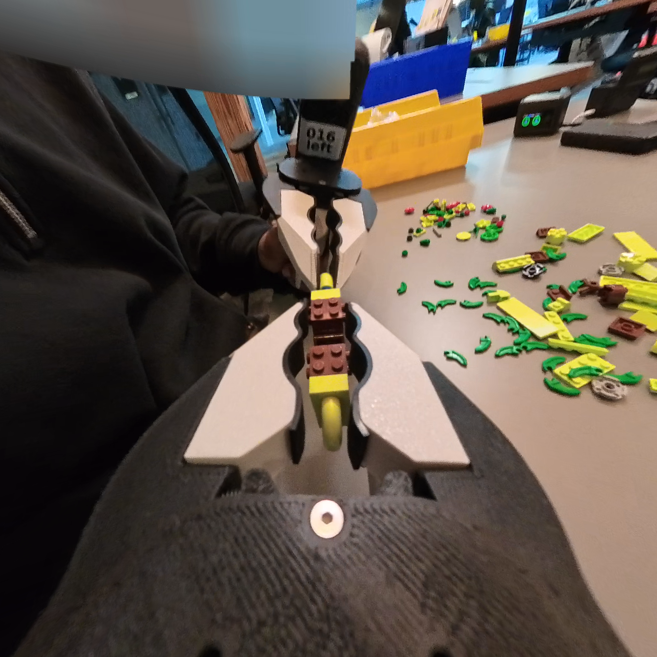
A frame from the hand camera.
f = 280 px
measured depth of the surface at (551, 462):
6.0 inches
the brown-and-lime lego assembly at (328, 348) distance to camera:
4.9 inches
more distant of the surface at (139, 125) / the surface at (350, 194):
the surface at (139, 125)
